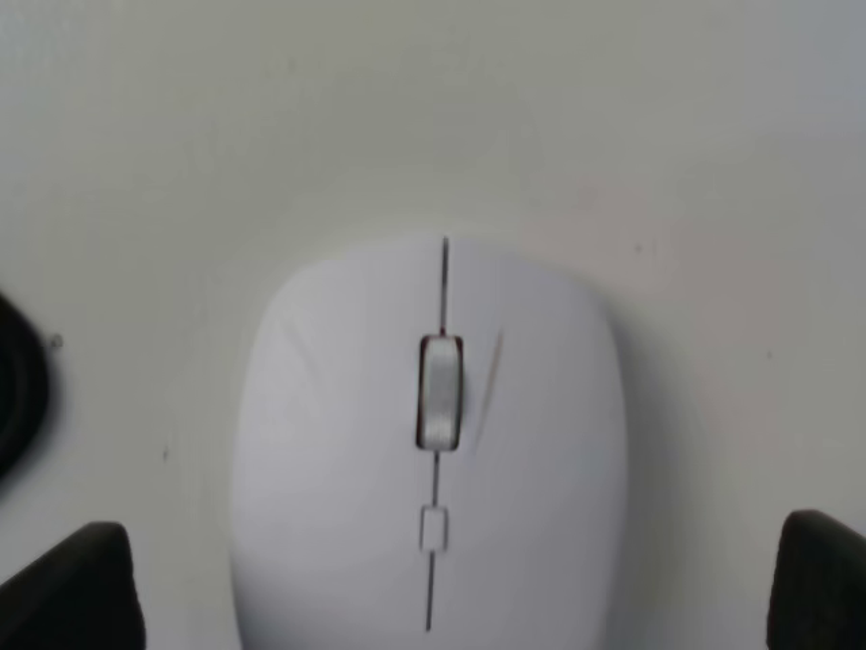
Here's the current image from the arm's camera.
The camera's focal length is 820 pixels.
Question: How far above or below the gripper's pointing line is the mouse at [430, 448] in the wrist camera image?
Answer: Target offset 0.014 metres up.

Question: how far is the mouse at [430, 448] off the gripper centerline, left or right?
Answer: Best guess: 0.003 metres left.

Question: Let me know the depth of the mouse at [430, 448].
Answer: About 0.115 metres.

